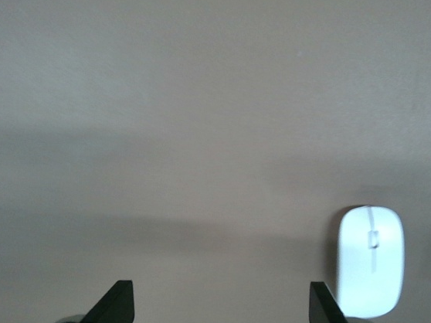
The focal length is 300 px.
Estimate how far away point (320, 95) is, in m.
0.257
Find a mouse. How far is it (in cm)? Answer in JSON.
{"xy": [369, 262], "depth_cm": 25.8}
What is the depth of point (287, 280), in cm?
28.8
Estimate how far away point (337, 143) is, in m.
0.265
